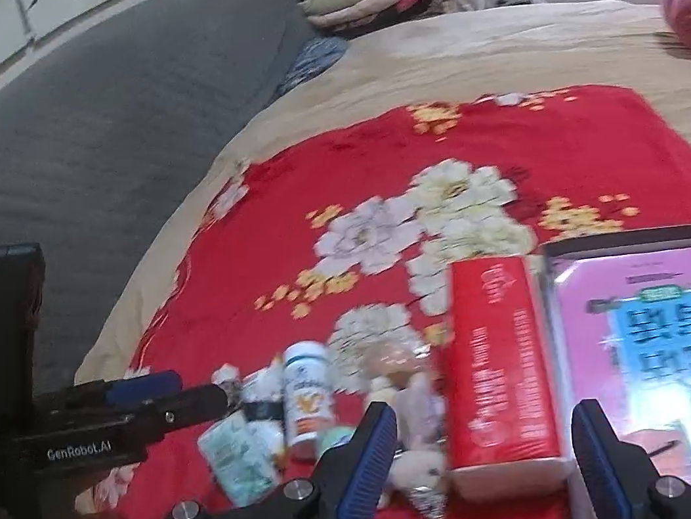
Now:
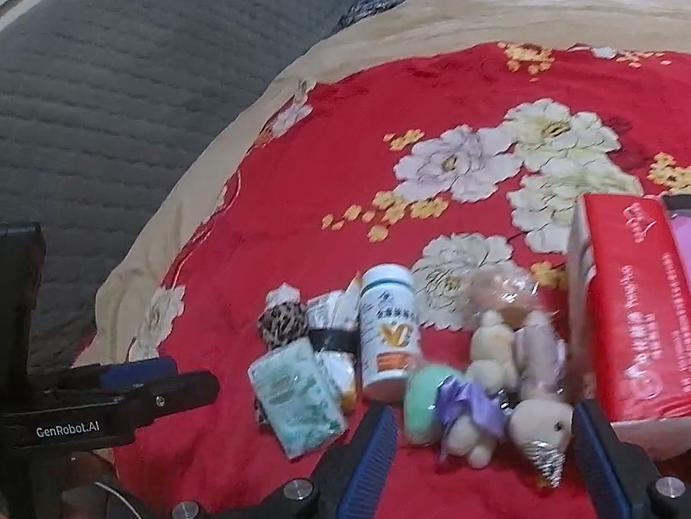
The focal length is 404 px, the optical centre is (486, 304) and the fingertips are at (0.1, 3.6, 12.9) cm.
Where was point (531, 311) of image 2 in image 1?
[416, 372]
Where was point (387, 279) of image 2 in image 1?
[303, 355]
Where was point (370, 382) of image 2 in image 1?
[292, 444]
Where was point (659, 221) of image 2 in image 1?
[519, 279]
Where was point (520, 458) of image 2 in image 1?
[411, 499]
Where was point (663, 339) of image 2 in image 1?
[510, 391]
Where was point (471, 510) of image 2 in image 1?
out of view
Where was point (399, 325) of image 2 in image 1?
[312, 395]
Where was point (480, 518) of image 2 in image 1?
out of view
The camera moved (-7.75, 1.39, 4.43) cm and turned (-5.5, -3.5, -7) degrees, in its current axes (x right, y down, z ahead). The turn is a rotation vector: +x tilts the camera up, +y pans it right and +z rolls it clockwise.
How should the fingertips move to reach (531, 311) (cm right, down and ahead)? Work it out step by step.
Same point in image 1: (416, 372)
Lens distortion: small
With the camera's turn undone = (416, 372) rotated by (5.5, 3.5, 7) degrees = (436, 325)
Parallax in x = 436 − 531 = -95 px
Pixels from centre = 436 − 486 = -50 px
Depth = (focal length × move right − pixels from centre × move ahead) ÷ parallax = (404 × (-7.75) − (-50) × 4.43) ÷ (-95) = (-3131 − (-221.5)) ÷ (-95) = -2909.5 ÷ (-95) = 30.6 cm
Right of the camera = (x − centre x) × depth ÷ focal length = (531 − 486) × 30.6 ÷ 404 = 3.4 cm
Down from the camera = (y − centre y) × depth ÷ focal length = (311 − 304) × 30.6 ÷ 404 = 0.5 cm
Offset = (right, down, depth) − fingertips = (3.4, 0.5, 30.6) − (0.1, 3.6, 12.9) = (3.3, -3.1, 17.7) cm
Between the fingers? no
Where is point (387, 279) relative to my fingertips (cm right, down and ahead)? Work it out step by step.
Same point in image 1: (303, 355)
Lens distortion: too large to triangulate
Depth ≈ 33.0 cm
Right of the camera ≈ -8.3 cm
Down from the camera ≈ -2.1 cm
Offset = (right, down, depth) − fingertips = (-8.3, -2.1, 33.0) − (0.1, 3.6, 12.9) = (-8.4, -5.7, 20.1) cm
Between the fingers? no
